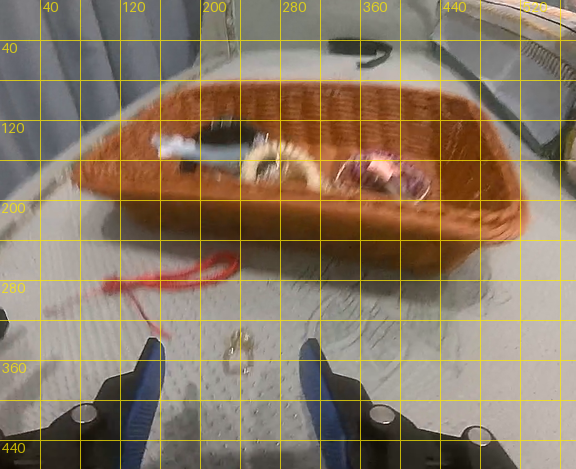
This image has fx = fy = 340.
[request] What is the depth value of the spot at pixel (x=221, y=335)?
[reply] Around 174 mm
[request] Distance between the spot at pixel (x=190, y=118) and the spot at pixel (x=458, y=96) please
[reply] Around 257 mm
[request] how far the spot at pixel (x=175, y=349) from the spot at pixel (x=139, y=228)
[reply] Around 124 mm
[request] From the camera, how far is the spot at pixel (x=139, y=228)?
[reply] Around 254 mm
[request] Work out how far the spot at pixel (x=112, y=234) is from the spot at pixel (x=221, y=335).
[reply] Around 142 mm
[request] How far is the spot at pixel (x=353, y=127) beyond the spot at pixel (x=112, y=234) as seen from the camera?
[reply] Around 48 mm
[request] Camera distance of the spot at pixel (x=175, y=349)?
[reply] Around 167 mm
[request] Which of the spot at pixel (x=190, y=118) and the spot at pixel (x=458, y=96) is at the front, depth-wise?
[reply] The spot at pixel (x=458, y=96)
